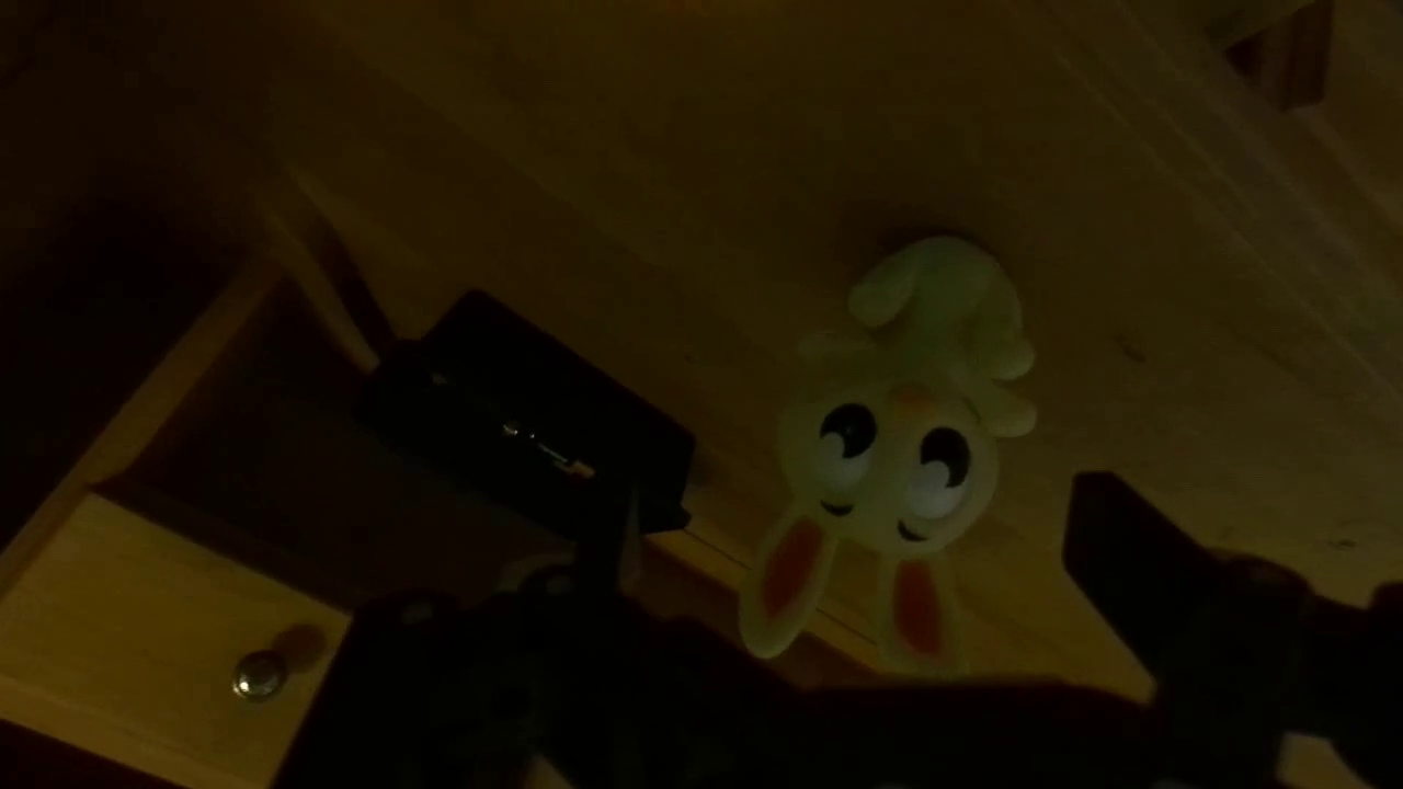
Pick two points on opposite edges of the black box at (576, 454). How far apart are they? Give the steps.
True size ≈ 17.1 cm
Edge pixels: (402, 344), (687, 525)
Apparent size = √((687 − 402)² + (525 − 344)²) = 338 px
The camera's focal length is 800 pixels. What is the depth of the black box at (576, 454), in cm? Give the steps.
Distance = focal length × true size ÷ apparent size = 800 × 17.1 ÷ 338 = 40.5 cm
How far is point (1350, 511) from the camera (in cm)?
29.1
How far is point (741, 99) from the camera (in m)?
0.23
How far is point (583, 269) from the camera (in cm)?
34.9
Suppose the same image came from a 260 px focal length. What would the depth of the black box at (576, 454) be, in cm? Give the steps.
Distance = focal length × true size ÷ apparent size = 260 × 17.1 ÷ 338 = 13.2 cm
